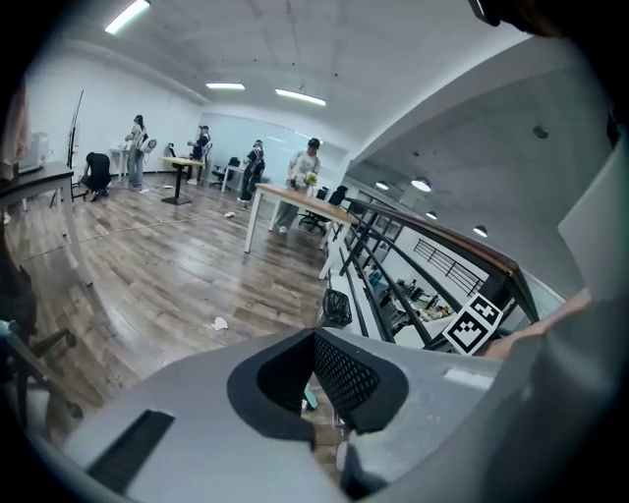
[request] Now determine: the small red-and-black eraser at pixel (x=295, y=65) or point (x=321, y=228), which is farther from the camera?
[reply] I can't answer that: there isn't a small red-and-black eraser in the photo.
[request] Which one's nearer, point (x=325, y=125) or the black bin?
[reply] The black bin.
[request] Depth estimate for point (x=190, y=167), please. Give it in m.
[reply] 3.45m.
